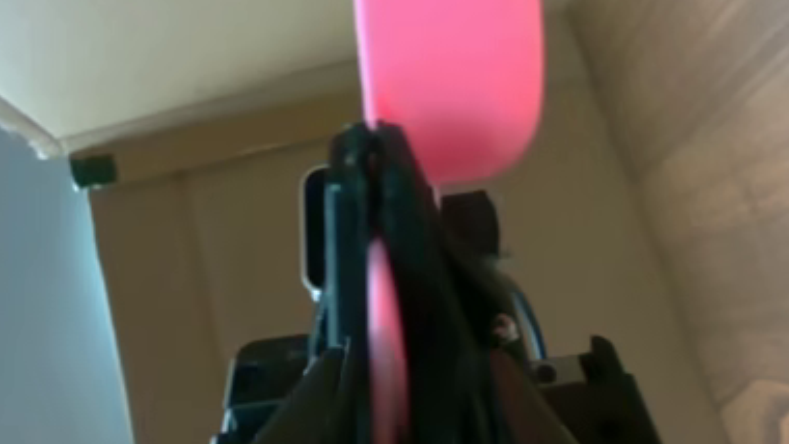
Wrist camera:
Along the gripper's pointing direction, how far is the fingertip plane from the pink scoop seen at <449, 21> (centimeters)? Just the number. 4.9
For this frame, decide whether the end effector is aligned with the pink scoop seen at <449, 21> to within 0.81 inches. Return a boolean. false
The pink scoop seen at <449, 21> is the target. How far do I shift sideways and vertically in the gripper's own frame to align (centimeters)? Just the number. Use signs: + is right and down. (0.6, -3.9)
